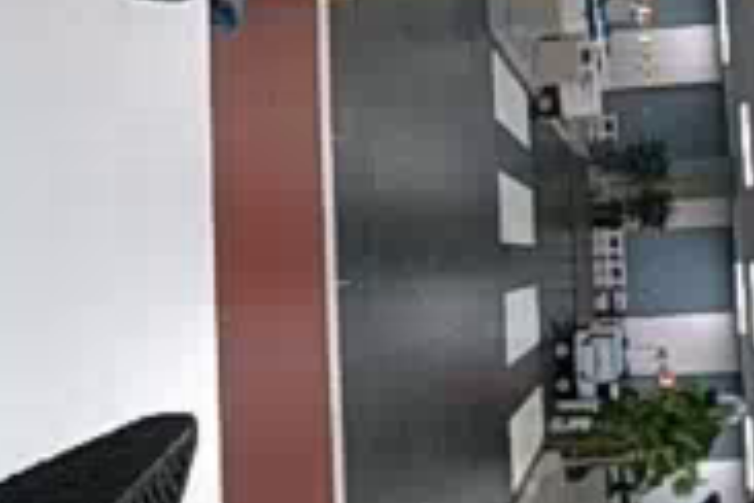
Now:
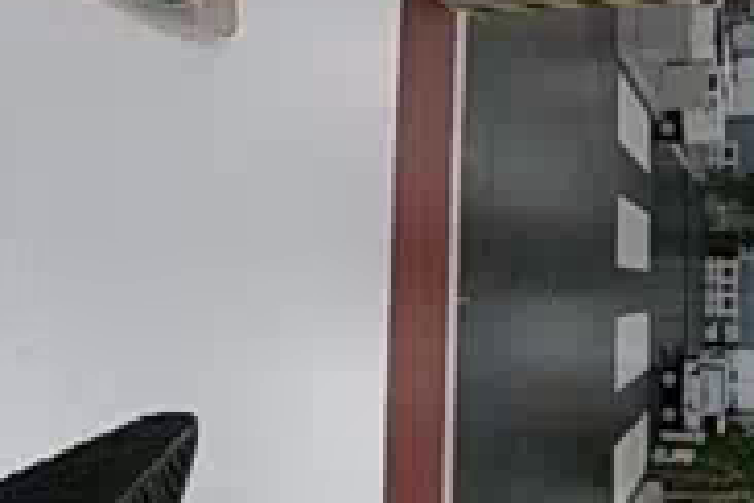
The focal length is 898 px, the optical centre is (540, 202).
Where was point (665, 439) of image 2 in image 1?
[561, 409]
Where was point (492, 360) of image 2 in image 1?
[375, 344]
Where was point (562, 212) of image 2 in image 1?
[442, 191]
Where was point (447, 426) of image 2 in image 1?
[333, 411]
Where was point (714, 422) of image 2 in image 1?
[608, 389]
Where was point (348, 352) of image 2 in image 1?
[165, 316]
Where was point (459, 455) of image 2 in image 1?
[348, 439]
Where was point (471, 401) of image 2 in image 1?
[358, 385]
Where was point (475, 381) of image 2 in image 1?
[361, 364]
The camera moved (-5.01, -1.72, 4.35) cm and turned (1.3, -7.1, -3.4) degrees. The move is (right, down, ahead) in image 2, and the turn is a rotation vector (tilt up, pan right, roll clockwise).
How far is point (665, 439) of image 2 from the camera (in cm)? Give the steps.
In image 1: (561, 409)
Lens distortion: small
With the camera's turn undone = (561, 409) rotated by (-1.3, 7.1, 3.4) degrees = (660, 437)
Shift in x = 660 - 665 = -5 px, too small to triangulate
Estimated depth: about 912.9 cm
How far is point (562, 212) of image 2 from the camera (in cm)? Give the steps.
In image 1: (442, 191)
Lens distortion: small
With the camera's turn undone = (442, 191) rotated by (-1.3, 7.1, 3.4) degrees = (554, 209)
Shift in x = 554 - 562 = -8 px, too small to triangulate
Estimated depth: about 485.9 cm
